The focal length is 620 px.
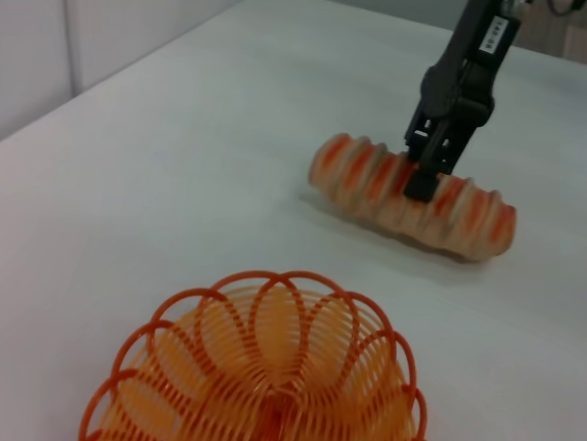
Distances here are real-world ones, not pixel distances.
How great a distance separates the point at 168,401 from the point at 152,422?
1.3 cm

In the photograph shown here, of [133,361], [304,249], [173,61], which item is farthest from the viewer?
[173,61]

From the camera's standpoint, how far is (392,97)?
0.593 m

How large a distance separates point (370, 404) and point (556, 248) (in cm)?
21.8

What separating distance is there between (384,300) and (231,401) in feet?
0.404

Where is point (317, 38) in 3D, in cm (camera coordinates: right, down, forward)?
(2.7, -20.2, 69.1)

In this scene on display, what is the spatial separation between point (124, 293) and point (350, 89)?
33.2cm

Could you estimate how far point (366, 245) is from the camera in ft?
1.346

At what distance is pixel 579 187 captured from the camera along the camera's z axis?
1.642 feet

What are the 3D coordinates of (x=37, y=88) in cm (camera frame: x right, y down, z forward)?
(-19.5, -10.1, 47.8)

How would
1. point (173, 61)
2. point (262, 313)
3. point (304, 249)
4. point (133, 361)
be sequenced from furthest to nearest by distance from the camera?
point (173, 61)
point (304, 249)
point (262, 313)
point (133, 361)

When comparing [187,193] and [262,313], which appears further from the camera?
[187,193]

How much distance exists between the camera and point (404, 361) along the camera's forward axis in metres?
0.324

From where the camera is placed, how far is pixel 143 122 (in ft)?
1.649

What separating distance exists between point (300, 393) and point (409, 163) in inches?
6.83

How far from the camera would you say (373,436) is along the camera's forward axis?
0.273 meters

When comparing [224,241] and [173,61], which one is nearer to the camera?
[224,241]

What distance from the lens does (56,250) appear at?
37.3 centimetres

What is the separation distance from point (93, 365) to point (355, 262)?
16.8 cm

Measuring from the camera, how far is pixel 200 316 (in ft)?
0.961

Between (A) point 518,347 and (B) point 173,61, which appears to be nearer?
(A) point 518,347

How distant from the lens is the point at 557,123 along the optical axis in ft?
1.933

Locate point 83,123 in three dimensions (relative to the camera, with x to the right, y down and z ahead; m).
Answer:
(-0.165, -0.076, 0.491)
